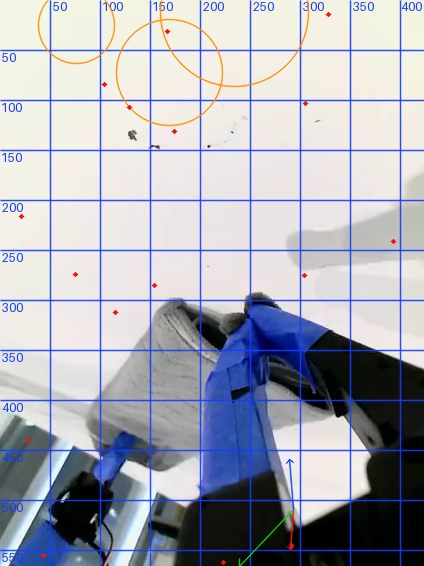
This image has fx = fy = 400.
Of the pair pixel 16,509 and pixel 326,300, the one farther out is pixel 16,509.
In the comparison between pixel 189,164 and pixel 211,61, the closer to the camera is pixel 211,61.
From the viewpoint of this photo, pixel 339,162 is 12 cm away.
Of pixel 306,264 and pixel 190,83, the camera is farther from pixel 306,264.
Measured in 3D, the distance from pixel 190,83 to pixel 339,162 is 5 cm.
